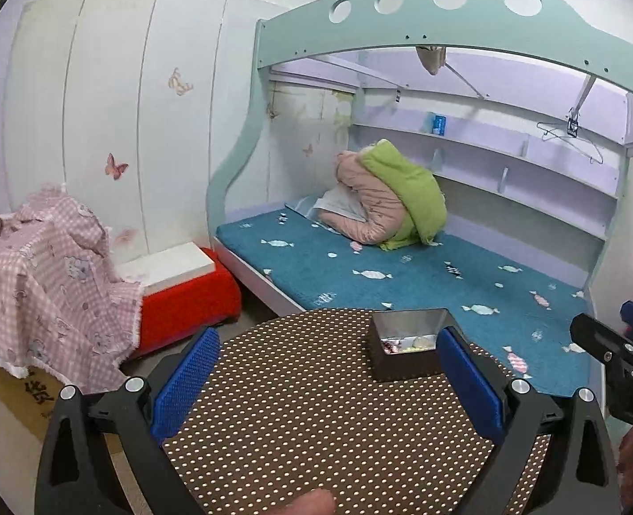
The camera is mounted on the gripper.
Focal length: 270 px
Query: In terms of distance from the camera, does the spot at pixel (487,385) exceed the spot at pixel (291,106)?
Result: No.
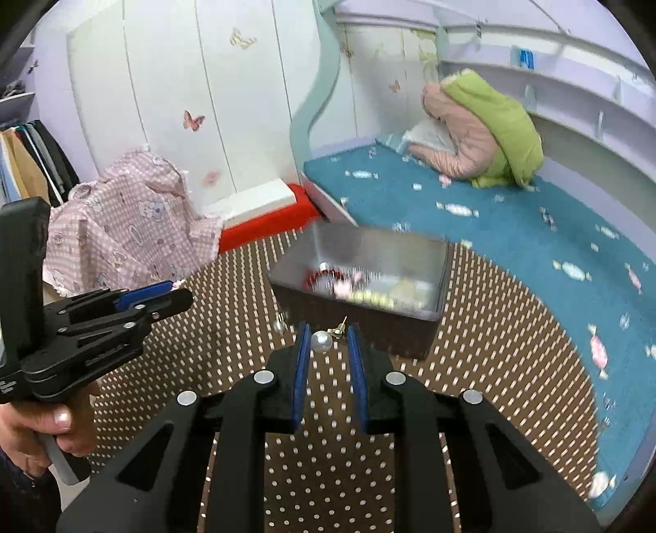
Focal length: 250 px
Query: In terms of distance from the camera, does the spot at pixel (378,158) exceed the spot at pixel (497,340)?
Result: Yes.
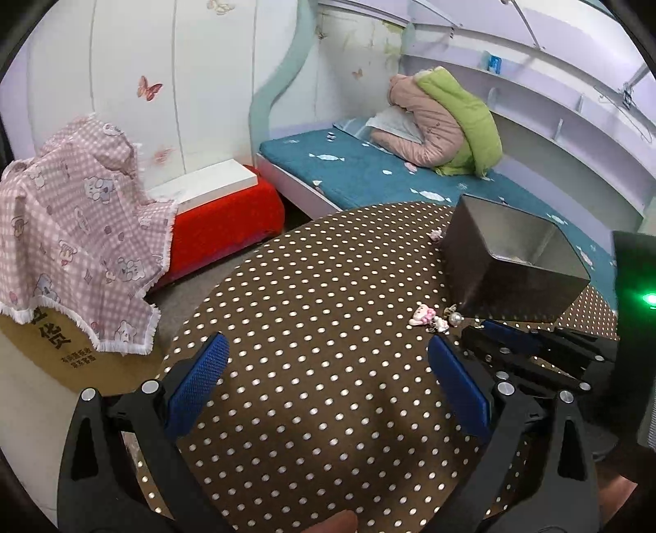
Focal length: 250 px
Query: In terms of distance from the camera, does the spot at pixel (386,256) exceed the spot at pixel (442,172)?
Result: No.
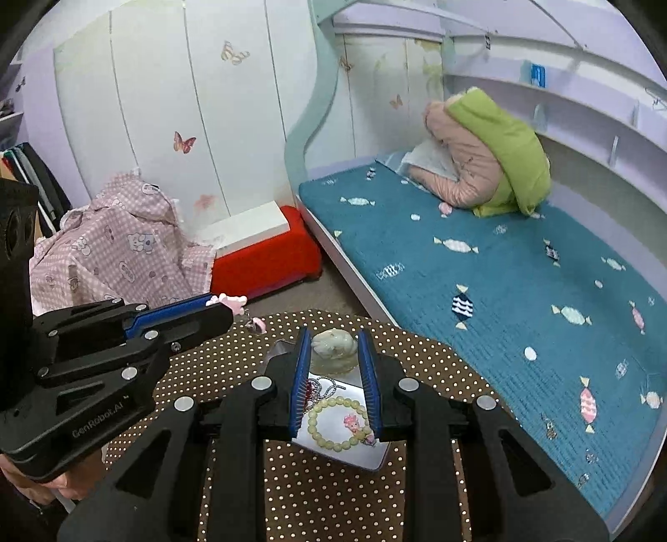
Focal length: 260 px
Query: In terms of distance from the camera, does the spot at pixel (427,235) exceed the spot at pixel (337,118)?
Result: No.
